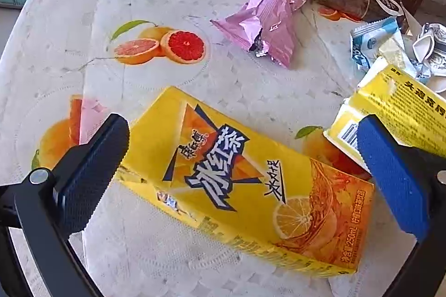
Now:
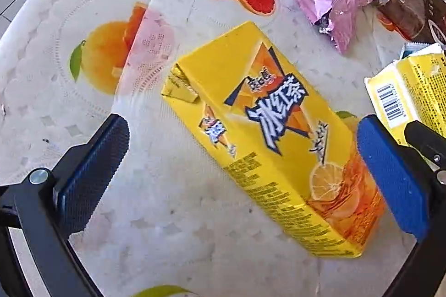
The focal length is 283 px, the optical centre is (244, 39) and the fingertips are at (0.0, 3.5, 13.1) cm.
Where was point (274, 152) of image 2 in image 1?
[226, 210]
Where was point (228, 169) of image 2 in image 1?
[199, 229]
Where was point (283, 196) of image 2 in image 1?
[253, 245]
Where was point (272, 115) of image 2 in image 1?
[214, 175]
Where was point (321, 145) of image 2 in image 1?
[277, 184]
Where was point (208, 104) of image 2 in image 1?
[152, 183]
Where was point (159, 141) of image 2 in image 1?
[129, 223]
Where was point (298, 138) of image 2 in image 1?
[249, 187]
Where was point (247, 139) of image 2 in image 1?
[196, 206]
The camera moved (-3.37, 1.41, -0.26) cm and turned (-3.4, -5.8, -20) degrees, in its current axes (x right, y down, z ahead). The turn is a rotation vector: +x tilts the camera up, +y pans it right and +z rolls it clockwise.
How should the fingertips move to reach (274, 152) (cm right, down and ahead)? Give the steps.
In image 1: (226, 210)
Lens distortion: too large to triangulate
Estimated depth ≈ 11.5 cm
Right of the camera ≈ 1.3 cm
Down from the camera ≈ 4.9 cm
Offset = (right, down, depth) - fingertips = (1.3, 4.9, 11.5) - (0.0, 3.5, 13.1) = (1.3, 1.4, -1.6) cm
Would closing now pinch that exact spot? yes
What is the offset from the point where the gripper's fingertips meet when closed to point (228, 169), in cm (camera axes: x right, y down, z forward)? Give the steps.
In image 1: (199, 229)
Lens distortion: too large to triangulate
Estimated depth ≈ 13.4 cm
Right of the camera ≈ -0.8 cm
Down from the camera ≈ 6.7 cm
Offset = (right, down, depth) - fingertips = (-0.8, 6.7, 13.4) - (0.0, 3.5, 13.1) = (-0.8, 3.2, 0.3) cm
Would closing now pinch that exact spot? no
